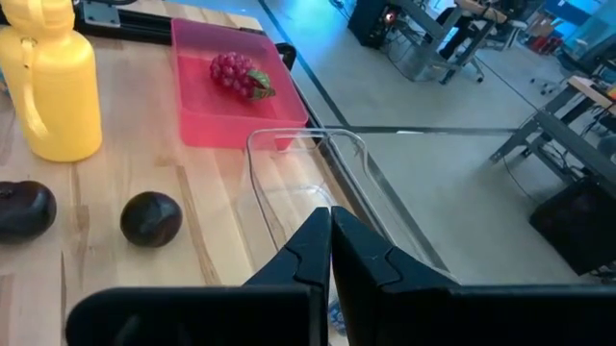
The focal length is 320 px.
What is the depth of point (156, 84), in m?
0.505
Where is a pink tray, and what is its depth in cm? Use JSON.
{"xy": [221, 118], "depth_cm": 41.4}
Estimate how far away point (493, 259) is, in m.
1.855
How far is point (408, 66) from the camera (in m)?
3.369
